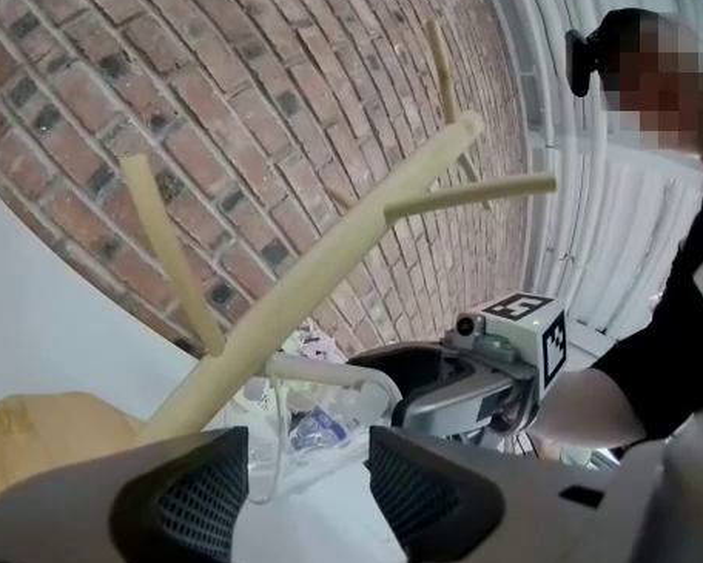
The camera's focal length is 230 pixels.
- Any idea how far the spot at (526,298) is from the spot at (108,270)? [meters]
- Approx. 0.501 meters.
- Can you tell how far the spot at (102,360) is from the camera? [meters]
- Approx. 0.136 meters.
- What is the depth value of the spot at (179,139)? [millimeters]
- Approx. 250 millimeters.
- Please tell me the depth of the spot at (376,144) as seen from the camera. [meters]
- Approx. 0.481 meters.
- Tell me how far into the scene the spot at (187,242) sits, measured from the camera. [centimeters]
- Approx. 29.3 centimeters.
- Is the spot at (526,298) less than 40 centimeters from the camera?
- Yes.
